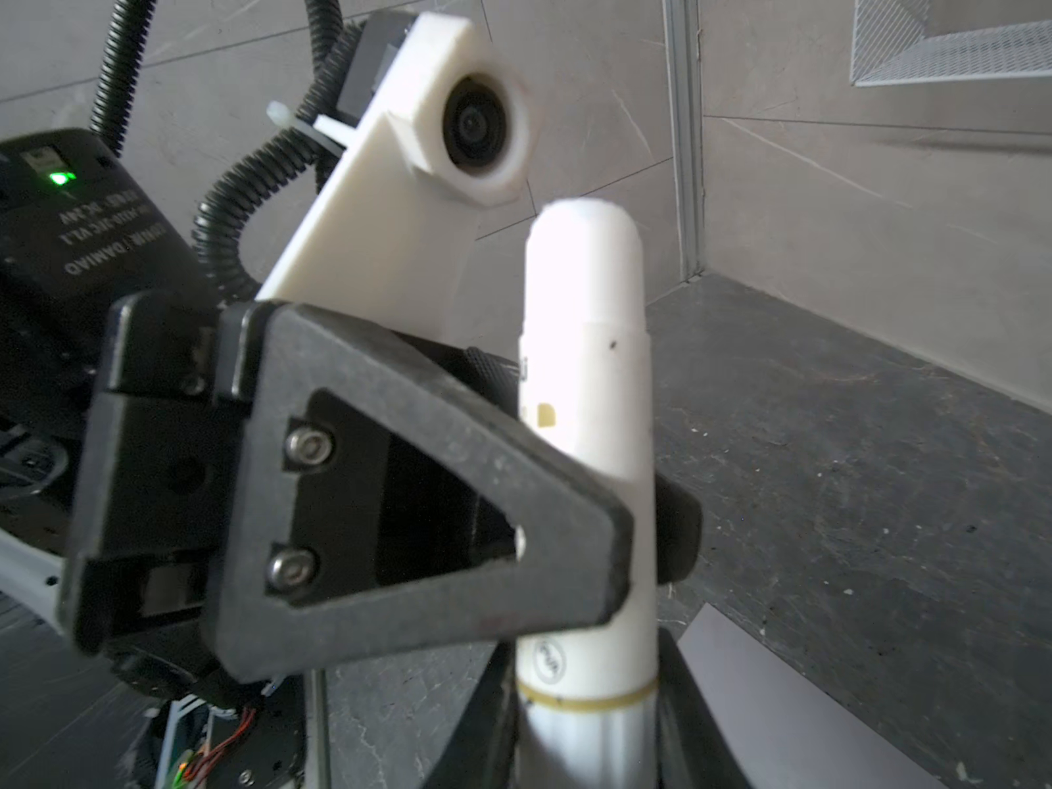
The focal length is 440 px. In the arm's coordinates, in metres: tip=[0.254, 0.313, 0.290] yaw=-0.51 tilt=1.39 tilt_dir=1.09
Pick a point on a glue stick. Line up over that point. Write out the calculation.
Glue stick: at (588, 382)
Going straight down, the gripper lands at: (586, 647)
Error right in the picture ≈ 0.010 m
Error up in the picture ≈ 0.016 m
Picture right, in the arm's axes = (cos(yaw), sin(yaw)) = (cos(-0.51), sin(-0.51)) = (0.873, -0.488)
Picture up, in the arm's axes = (-sin(yaw), cos(yaw)) = (0.488, 0.873)
Move = error right × picture right + error up × picture up = 0.010 × (0.873, -0.488) + 0.016 × (0.488, 0.873) = (0.017, 0.009) m
Target = tip + move = (0.254, 0.313) + (0.017, 0.009) = (0.271, 0.322) m
Length of the move = √(0.017² + 0.009²) = 0.019 m
Lined up before moving (within 0.02 m)? 0.019 < 0.02, so yes
